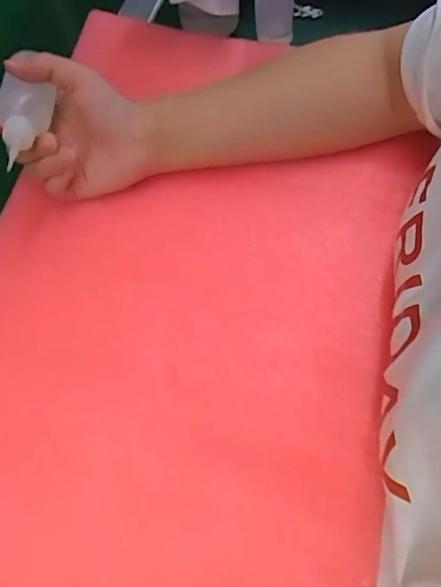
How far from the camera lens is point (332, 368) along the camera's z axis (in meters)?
0.341

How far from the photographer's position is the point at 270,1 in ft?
1.506

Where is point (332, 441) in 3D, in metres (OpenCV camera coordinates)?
(0.076, 0.100, 0.324)

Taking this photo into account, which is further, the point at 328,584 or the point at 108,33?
the point at 108,33

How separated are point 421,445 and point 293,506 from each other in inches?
4.47

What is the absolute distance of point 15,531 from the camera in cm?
32.4

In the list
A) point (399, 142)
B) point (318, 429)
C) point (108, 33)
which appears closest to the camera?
point (318, 429)

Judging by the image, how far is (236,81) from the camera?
0.396m

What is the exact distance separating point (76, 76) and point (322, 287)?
23.9cm

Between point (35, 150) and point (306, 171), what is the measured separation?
0.211 m

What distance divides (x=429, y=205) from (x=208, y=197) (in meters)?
0.185

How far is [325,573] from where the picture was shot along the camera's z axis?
29.3cm

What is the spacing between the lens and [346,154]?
0.413 metres

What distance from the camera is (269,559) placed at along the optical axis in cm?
30.0

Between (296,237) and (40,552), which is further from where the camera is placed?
(296,237)

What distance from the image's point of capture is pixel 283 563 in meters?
0.298

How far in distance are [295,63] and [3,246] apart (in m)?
0.275

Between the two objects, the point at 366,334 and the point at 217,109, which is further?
the point at 217,109

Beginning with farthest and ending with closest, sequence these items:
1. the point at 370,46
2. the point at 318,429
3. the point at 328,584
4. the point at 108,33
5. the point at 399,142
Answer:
the point at 108,33, the point at 399,142, the point at 370,46, the point at 318,429, the point at 328,584

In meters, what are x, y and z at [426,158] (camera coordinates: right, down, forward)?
(0.180, -0.118, 0.409)

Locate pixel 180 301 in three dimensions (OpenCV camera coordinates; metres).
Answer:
(-0.031, 0.006, 0.386)

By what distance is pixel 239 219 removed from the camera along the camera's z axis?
1.323 ft

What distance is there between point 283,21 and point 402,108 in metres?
0.180
